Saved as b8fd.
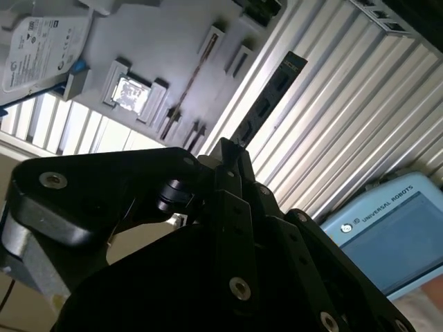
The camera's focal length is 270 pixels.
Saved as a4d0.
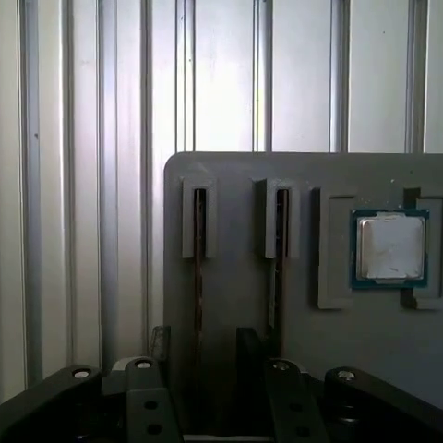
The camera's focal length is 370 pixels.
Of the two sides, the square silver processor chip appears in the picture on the right.
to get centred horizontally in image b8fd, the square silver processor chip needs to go right.
